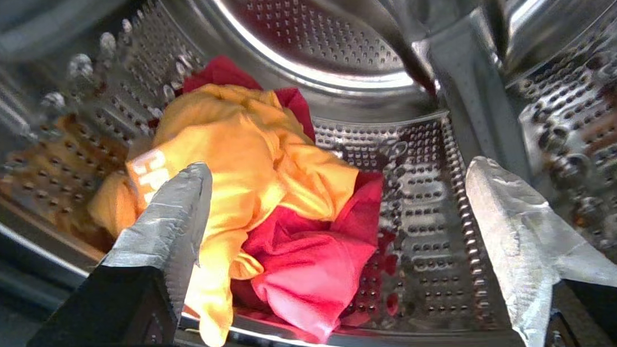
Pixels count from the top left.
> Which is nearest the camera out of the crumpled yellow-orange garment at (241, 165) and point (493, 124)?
crumpled yellow-orange garment at (241, 165)
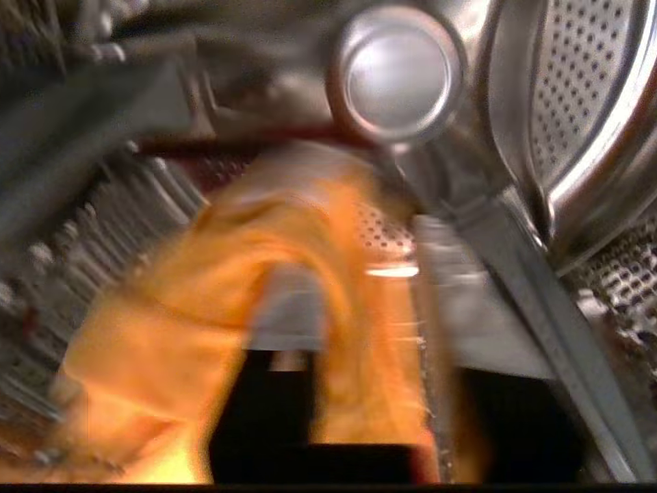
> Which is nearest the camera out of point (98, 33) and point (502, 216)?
point (98, 33)
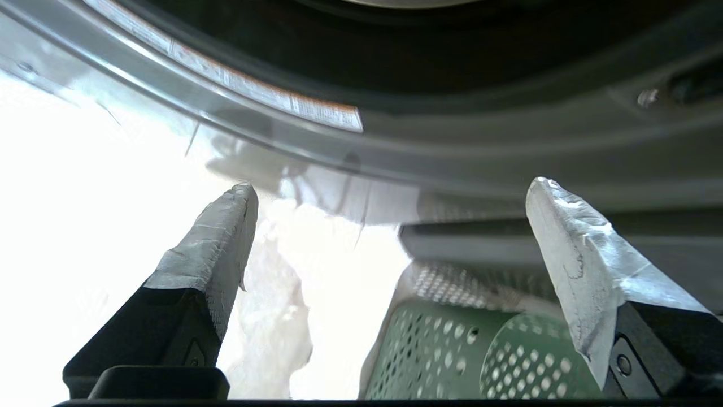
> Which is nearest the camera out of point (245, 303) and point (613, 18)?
point (613, 18)
